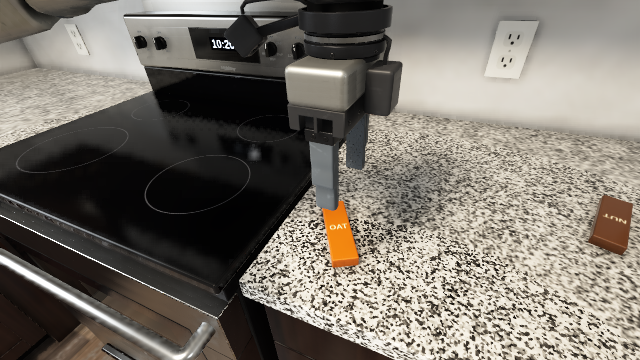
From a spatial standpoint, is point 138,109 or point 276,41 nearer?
point 276,41

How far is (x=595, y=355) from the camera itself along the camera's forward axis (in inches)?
11.19

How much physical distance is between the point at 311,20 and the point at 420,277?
0.318 metres

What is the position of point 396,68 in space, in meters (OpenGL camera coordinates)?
(0.057, 0.083, -0.214)

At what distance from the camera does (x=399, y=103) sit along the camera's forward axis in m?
0.788

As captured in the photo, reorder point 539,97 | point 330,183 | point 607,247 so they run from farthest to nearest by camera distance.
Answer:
point 539,97, point 607,247, point 330,183

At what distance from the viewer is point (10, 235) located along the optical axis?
63.3 cm

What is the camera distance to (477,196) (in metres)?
0.490

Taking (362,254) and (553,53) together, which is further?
(553,53)

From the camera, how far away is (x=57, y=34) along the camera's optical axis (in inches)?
47.99

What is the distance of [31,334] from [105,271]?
1070mm

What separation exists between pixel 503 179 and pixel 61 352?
5.605ft

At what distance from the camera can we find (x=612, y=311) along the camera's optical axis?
320 mm

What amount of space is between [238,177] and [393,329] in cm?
37.8

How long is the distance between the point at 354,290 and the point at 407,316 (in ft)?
0.217

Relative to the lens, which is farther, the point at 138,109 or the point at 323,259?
the point at 138,109

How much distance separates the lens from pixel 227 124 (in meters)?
0.759

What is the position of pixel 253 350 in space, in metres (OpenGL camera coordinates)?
(-0.116, -0.298, -0.499)

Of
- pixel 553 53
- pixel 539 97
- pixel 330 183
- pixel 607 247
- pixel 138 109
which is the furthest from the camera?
pixel 138 109

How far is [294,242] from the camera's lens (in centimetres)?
42.0

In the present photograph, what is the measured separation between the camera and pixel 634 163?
0.553 m

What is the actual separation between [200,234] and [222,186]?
12.1 cm

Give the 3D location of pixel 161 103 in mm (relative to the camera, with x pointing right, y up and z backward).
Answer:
(-505, 244, -910)
